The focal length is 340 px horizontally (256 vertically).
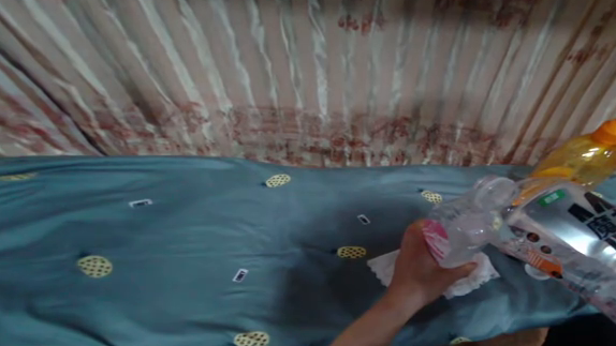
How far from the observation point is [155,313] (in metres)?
0.400

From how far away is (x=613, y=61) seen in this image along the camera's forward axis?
31.30 inches

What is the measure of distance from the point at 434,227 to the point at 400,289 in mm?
92

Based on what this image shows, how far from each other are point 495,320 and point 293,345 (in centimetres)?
24.3

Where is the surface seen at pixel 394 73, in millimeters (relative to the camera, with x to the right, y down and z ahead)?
(248, -360, 1000)

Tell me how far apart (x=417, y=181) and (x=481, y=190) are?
308 mm

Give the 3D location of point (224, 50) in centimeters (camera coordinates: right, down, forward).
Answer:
(-17.1, -36.9, 99.5)

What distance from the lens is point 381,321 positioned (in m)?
0.297

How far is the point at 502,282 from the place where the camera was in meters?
0.378

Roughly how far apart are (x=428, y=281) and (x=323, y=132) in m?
0.890

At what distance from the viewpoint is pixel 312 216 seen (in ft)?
1.674

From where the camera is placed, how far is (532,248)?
0.613ft

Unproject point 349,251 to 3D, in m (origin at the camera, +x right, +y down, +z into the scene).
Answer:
(0.055, 0.140, 0.454)

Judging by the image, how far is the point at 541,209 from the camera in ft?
0.615

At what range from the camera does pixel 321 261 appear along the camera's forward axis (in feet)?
1.465

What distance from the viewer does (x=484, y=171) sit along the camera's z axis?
0.578 meters

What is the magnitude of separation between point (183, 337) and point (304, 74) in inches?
34.30
